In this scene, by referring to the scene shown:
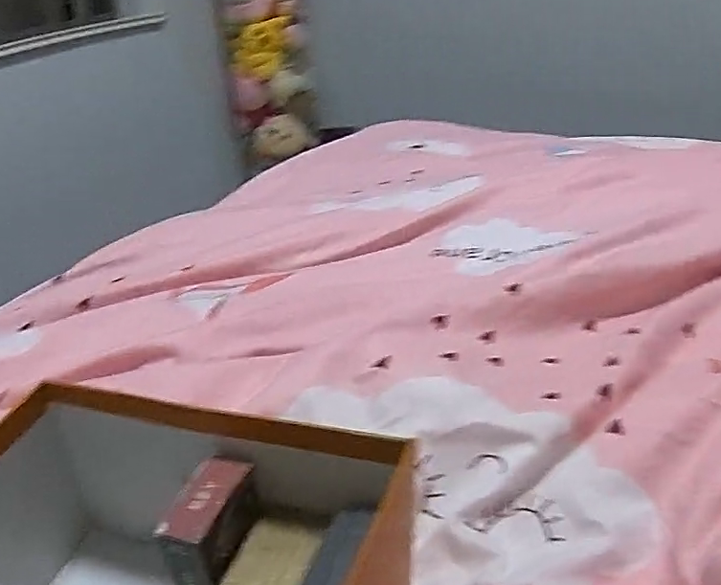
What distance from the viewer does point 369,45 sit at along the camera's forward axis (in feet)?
7.36

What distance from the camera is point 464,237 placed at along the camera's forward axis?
0.78 metres

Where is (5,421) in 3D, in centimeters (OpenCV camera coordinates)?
(-19.1, 6.1, 34.7)

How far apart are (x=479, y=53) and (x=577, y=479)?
190.2cm

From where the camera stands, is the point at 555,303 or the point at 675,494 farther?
the point at 555,303

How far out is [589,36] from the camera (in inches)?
76.29

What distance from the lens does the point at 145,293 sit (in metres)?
0.73

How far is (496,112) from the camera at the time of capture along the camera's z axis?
2.14 metres

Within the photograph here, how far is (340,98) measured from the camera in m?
2.36

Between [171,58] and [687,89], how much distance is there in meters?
1.53

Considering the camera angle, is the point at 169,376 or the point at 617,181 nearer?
the point at 169,376

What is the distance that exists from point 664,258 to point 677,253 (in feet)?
0.07

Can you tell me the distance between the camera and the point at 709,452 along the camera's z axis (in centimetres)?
40.1

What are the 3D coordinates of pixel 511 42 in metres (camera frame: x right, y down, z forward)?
(0.438, -0.769, 2.046)

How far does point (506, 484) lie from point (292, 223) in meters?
0.51

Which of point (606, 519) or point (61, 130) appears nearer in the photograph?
point (606, 519)

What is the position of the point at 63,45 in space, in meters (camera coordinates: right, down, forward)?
(-0.788, -0.698, 1.745)

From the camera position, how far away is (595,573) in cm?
35.8

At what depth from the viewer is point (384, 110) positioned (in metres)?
2.31

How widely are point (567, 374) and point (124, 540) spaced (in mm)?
330

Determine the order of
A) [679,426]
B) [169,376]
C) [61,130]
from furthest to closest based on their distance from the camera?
[61,130] > [169,376] > [679,426]

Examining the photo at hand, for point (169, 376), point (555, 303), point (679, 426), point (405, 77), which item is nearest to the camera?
point (679, 426)

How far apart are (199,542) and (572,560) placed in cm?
20.6
